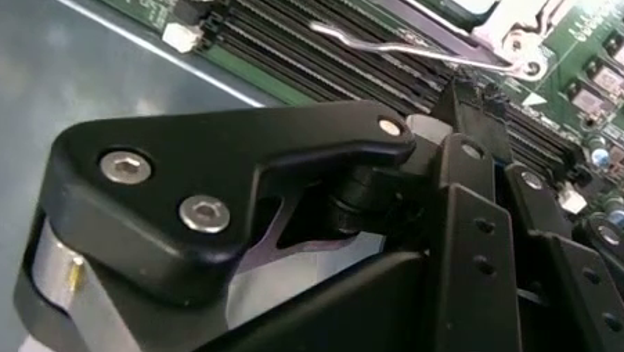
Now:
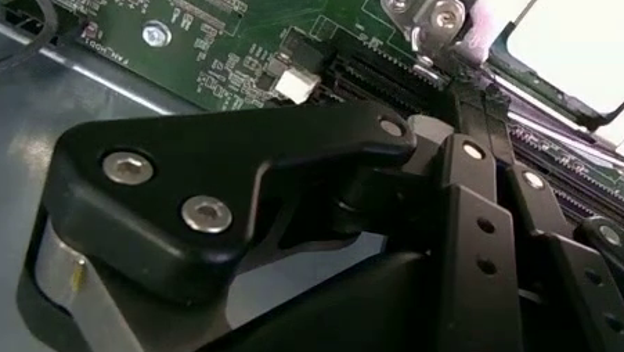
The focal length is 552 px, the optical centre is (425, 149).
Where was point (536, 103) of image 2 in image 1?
[420, 7]
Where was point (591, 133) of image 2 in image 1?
[471, 36]
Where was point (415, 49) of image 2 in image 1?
out of view
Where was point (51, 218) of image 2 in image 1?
on the gripper
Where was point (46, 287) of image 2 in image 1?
on the gripper
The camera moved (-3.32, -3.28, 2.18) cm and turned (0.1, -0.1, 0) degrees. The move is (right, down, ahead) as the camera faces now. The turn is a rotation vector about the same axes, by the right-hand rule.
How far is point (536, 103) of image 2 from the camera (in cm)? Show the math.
Same point in image 1: (420, 7)
Lens distortion: small
Corrected for the turn = (420, 7) rotated by (-0.1, 0.1, 0) degrees = (421, 8)
Parallax in x = 421 − 536 = -115 px
Pixels from centre = 421 − 425 = -4 px
Depth = (focal length × move right − pixels from centre × move ahead) / parallax = (552 × (-3.32) − (-4) × 2.18) / (-115) = (-1832.64 − (-8.72)) / (-115) = -1823.92 / (-115) = 15.9 cm
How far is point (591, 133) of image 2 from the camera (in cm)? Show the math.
Same point in image 1: (471, 36)
Lens distortion: small
Corrected for the turn = (471, 36) rotated by (-0.1, 0.1, 0) degrees = (472, 37)
Parallax in x = 472 − 591 = -119 px
Pixels from centre = 472 − 425 = 47 px
Depth = (focal length × move right − pixels from centre × move ahead) / parallax = (552 × (-3.32) − 47 × 2.18) / (-119) = (-1832.64 − 102.46) / (-119) = -1935.1 / (-119) = 16.3 cm
